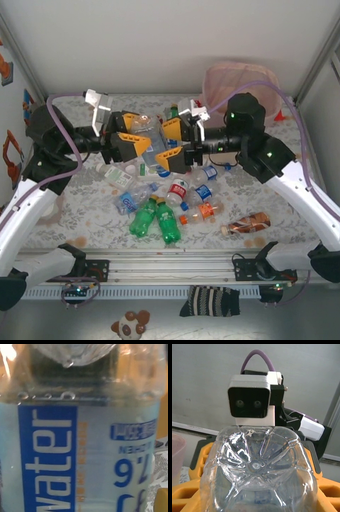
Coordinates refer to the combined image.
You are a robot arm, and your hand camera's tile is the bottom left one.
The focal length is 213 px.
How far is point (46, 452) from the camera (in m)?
0.06
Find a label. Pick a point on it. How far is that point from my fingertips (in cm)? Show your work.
Where the fingertips would meet: pixel (72, 499), depth: about 9.4 cm
Label: pixel (75, 471), depth: about 6.3 cm
Ahead = object depth - fingertip depth = 6.3 - 9.4 = -3.1 cm
Right of the fingertips: about 0.1 cm
Down from the fingertips: about -1.9 cm
Distance = sqrt(ahead^2 + right^2 + down^2) = sqrt((-3.1)^2 + 0.1^2 + (-1.9)^2) = 3.6 cm
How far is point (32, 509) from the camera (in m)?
0.07
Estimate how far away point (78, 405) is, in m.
0.06
